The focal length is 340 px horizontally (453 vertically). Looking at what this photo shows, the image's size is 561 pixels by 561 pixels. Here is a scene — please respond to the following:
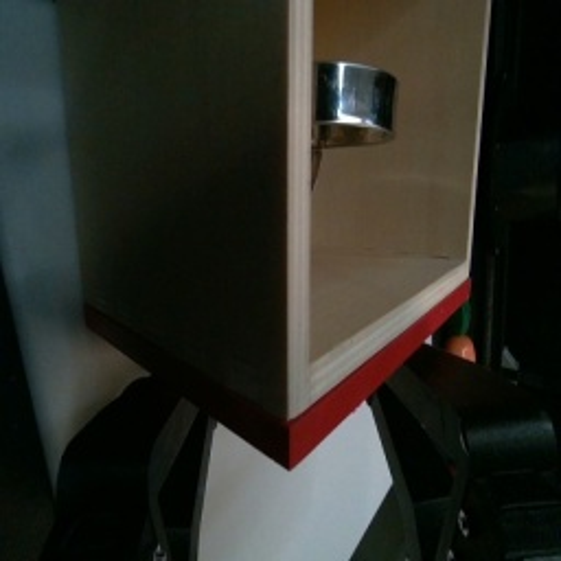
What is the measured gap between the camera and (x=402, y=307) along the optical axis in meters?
0.088

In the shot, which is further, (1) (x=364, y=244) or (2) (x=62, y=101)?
(1) (x=364, y=244)

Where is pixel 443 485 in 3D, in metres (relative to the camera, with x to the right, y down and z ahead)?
(0.049, 0.046, 0.103)

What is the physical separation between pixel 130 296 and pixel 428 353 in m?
0.085

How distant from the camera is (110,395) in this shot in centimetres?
11.4

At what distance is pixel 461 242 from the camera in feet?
0.382

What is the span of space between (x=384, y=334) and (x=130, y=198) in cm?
6.7

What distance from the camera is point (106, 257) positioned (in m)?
0.094

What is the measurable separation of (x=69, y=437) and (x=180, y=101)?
0.086 metres

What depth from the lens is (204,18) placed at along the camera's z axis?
0.062 metres

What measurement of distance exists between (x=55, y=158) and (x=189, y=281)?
2.30 inches

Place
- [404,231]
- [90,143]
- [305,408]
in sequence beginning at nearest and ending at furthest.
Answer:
1. [305,408]
2. [90,143]
3. [404,231]

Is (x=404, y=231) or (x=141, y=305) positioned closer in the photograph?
(x=141, y=305)

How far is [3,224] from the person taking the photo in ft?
0.296

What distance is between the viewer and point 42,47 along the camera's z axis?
93mm

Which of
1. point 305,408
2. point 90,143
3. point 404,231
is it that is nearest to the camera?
point 305,408

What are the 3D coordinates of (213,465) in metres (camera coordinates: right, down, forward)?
(-0.029, 0.061, 0.149)

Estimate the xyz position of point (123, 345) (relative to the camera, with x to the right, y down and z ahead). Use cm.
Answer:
(-4.3, 1.3, 9.3)

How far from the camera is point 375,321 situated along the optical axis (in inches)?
3.16

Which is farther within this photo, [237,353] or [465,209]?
[465,209]

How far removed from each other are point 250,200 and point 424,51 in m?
0.094

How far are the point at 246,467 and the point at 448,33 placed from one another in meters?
0.157

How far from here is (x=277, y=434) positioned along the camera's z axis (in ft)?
0.204
